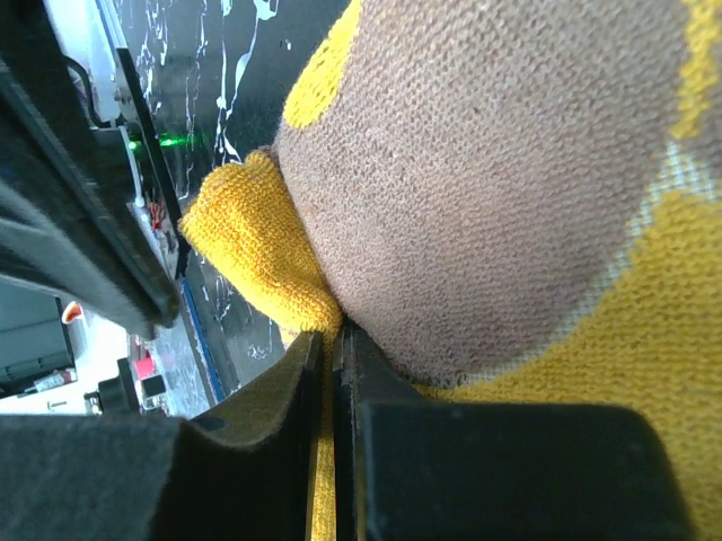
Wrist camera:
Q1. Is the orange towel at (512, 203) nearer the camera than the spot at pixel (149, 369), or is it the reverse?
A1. The orange towel at (512, 203).

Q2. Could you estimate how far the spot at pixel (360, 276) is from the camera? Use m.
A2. Roughly 0.119 metres from the viewpoint.

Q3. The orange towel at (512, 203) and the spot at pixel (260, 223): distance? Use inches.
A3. Close to 2.9 inches.

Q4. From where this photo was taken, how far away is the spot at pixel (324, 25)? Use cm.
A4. Around 13.7 centimetres.

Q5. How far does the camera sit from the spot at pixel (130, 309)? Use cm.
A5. Roughly 12.3 centimetres from the viewpoint.

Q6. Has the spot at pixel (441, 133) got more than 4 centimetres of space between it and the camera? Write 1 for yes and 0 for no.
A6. 1

